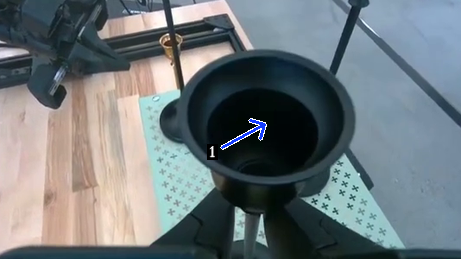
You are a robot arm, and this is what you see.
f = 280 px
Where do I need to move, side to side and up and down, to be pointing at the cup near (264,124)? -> I'd say 0.3cm right and 2.9cm up.
